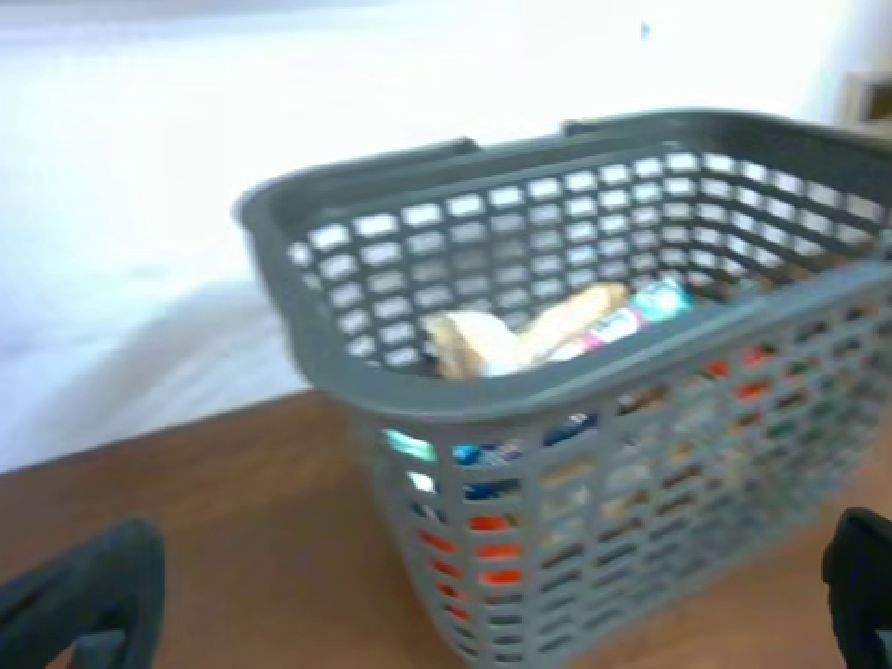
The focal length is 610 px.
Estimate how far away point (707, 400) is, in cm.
28.3
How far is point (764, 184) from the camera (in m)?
0.53
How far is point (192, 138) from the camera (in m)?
0.51
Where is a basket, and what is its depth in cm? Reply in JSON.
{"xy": [673, 443], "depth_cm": 28.7}
